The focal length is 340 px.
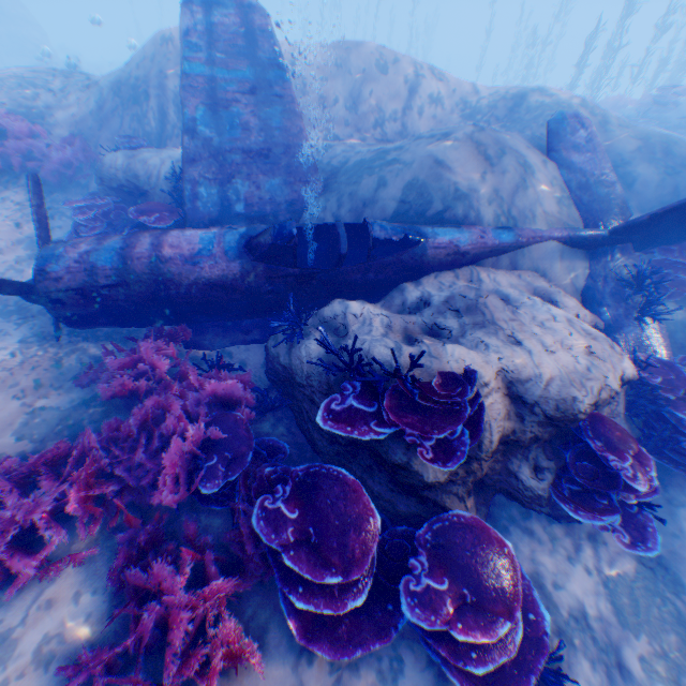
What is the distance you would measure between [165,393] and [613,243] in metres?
7.36

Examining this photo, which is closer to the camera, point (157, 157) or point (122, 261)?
point (122, 261)

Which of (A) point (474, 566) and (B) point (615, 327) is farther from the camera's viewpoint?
(B) point (615, 327)

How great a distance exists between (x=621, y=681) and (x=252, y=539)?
161 inches

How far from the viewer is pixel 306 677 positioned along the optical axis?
3.06 m

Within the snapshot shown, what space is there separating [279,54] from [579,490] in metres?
9.33

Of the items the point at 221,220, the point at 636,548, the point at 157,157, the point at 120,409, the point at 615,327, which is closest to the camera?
the point at 636,548

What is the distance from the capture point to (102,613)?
309 cm

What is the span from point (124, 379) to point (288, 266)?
266cm

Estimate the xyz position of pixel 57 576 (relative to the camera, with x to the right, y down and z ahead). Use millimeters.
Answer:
(-2710, 2212, 3254)

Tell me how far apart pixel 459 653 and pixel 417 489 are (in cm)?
134

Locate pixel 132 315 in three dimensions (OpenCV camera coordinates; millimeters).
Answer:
(-3169, -411, 5160)

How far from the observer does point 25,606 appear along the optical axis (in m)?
3.06

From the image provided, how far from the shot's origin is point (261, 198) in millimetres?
6520

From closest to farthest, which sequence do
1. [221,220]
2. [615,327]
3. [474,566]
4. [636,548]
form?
[474,566], [636,548], [615,327], [221,220]

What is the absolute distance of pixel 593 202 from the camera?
5.95 m

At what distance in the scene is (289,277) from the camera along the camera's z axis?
5.03 meters

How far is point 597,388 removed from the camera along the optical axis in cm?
357

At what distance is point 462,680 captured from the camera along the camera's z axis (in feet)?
9.96

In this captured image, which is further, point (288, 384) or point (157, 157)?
point (157, 157)

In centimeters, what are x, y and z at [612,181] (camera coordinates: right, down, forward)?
(478, -286, 608)

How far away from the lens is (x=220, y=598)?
10.2ft

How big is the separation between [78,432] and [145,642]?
274cm
